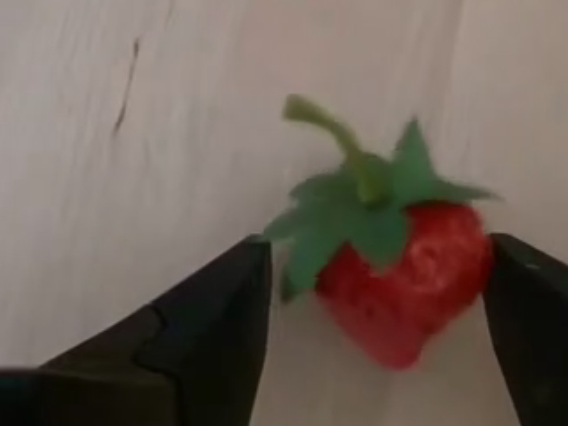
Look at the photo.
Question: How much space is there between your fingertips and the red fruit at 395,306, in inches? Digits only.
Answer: 0.8

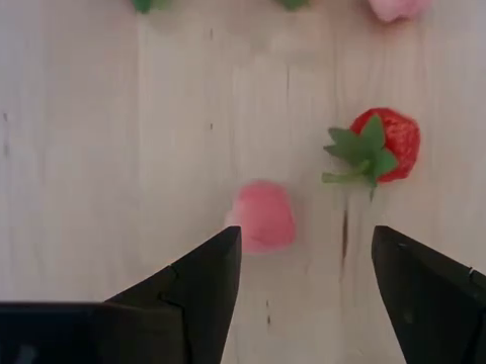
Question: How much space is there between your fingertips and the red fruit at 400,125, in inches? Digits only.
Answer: 2.4

